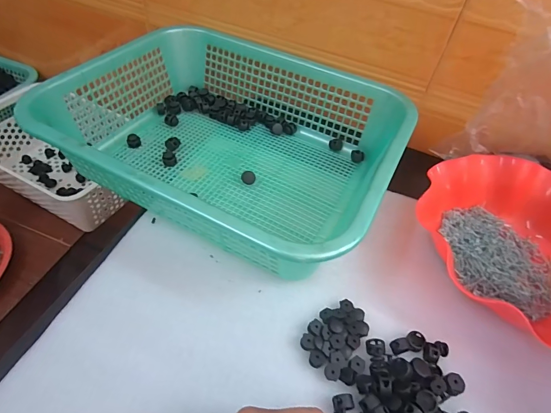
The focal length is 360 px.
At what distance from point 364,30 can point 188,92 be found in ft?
0.924

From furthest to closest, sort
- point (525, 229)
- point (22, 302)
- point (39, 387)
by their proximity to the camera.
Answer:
1. point (22, 302)
2. point (525, 229)
3. point (39, 387)

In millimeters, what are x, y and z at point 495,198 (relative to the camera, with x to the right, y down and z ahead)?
(270, -10, 433)

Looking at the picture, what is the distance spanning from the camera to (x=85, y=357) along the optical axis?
0.307m

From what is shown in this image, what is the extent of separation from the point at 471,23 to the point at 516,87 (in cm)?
8.9

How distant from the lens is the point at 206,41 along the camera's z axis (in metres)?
0.533

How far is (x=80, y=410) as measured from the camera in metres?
0.285

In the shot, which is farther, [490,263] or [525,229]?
[525,229]

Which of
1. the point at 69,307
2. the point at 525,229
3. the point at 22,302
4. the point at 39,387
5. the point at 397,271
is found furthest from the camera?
the point at 22,302

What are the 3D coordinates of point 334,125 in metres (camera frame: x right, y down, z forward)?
(0.084, -0.116, 0.503)

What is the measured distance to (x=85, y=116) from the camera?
0.446 m

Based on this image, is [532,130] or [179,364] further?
[532,130]

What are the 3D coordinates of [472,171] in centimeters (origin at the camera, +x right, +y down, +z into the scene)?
(23.9, -4.2, 42.7)

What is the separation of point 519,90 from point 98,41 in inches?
32.07

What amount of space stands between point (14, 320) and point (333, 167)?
0.544m

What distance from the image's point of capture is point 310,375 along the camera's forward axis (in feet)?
1.044

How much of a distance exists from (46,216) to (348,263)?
557mm

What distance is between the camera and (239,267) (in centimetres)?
38.5

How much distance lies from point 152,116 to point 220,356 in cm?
35.9

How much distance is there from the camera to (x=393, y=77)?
476 millimetres

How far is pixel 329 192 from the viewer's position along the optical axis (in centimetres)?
44.6

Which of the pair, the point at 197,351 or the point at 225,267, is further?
the point at 225,267

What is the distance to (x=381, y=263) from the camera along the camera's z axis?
0.396m
